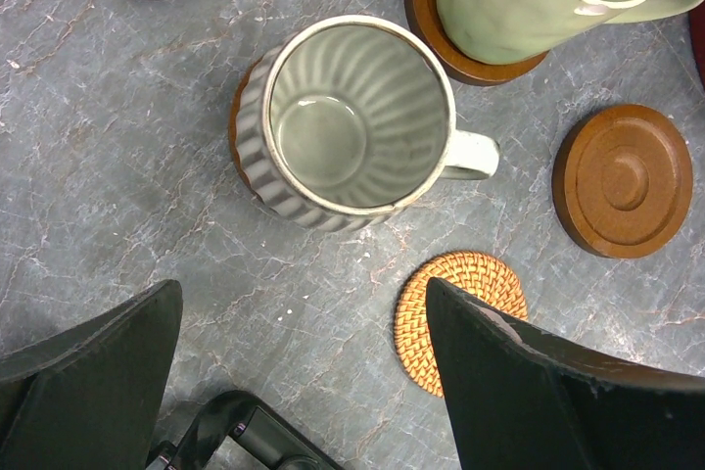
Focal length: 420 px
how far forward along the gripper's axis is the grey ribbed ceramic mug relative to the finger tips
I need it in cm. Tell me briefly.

12.6 cm or so.

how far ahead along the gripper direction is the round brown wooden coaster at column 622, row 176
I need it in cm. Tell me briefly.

Something like 14.3 cm.

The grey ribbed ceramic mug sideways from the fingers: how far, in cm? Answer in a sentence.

That's 2.7 cm right.

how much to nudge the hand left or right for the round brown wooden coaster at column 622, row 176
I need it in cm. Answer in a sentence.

It's 23.0 cm right.

